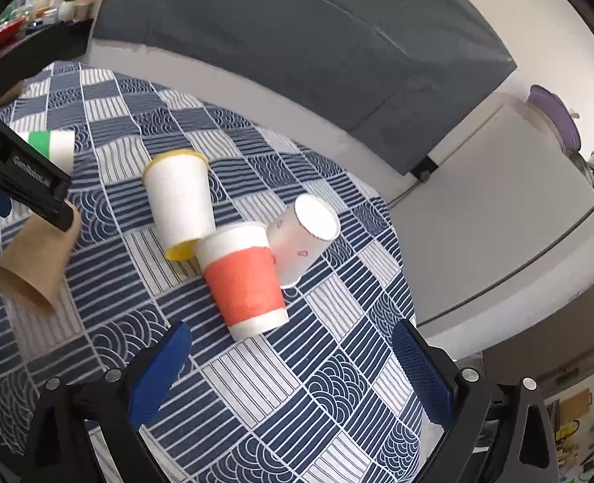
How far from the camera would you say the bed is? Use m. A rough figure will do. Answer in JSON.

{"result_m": null}

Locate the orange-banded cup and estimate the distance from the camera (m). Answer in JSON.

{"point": [245, 283], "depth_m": 0.19}

